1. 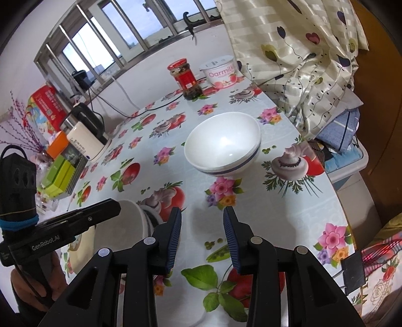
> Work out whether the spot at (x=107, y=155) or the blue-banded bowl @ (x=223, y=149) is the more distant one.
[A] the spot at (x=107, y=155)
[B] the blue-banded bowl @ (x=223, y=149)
[A]
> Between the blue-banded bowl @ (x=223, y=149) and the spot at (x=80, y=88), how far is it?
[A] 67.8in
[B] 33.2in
[B]
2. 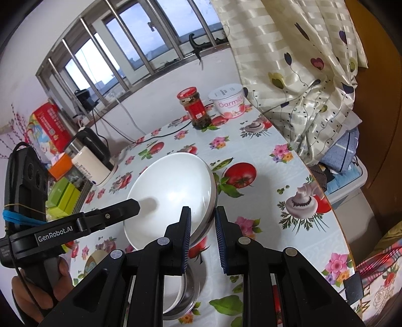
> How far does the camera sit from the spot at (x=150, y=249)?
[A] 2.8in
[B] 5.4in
[A]
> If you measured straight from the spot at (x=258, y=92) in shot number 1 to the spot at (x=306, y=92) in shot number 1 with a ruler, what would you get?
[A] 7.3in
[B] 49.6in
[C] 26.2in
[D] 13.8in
[A]
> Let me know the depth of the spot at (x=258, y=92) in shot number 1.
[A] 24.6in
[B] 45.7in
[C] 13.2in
[C]
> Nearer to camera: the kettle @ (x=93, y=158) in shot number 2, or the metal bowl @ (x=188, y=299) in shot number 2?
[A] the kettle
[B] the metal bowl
[B]
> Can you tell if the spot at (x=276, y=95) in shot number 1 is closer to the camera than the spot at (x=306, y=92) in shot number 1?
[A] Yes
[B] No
[B]
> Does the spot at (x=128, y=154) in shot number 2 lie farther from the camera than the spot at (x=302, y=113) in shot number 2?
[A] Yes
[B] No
[A]
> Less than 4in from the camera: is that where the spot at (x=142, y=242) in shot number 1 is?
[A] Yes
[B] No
[A]
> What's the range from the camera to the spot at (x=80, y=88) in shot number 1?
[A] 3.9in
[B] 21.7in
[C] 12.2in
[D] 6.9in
[B]
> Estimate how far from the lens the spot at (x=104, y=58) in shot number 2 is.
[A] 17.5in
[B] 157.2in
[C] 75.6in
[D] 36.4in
[A]
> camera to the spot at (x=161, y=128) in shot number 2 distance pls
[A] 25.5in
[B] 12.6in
[A]
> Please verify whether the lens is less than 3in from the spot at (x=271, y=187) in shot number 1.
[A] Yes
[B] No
[B]
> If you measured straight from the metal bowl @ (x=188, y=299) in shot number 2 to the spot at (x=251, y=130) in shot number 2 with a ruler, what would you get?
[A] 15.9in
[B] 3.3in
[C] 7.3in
[A]
